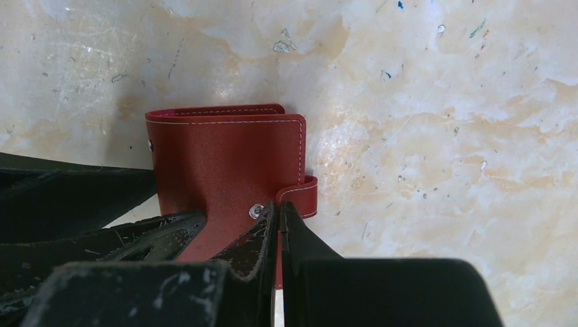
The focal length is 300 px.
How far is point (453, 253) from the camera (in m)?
0.20
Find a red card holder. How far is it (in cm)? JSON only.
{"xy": [227, 150], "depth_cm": 14.2}
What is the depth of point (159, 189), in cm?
15.7
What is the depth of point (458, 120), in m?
0.17
